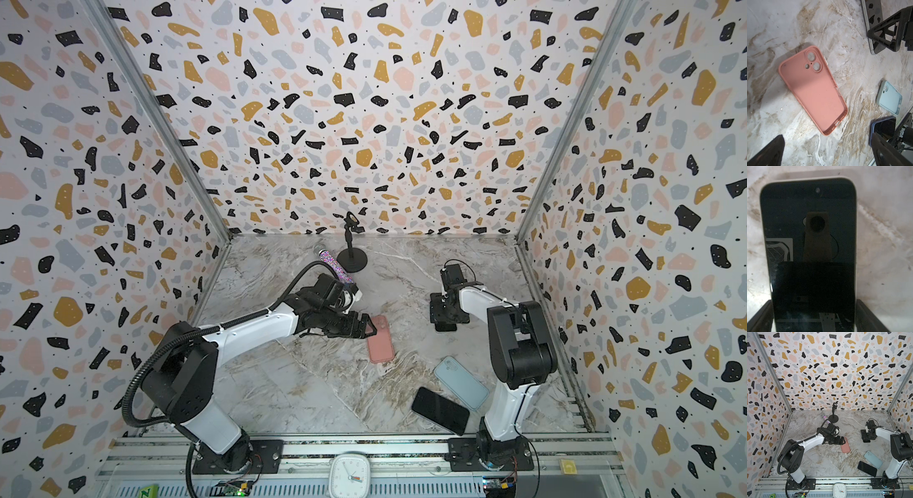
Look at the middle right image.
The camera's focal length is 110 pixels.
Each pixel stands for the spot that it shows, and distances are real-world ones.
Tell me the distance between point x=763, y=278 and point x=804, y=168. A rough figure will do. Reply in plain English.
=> 9 cm or so.
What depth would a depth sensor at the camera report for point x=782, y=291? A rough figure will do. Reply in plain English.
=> Roughly 8 cm.
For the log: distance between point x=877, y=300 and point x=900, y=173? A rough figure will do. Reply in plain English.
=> Roughly 10 cm.
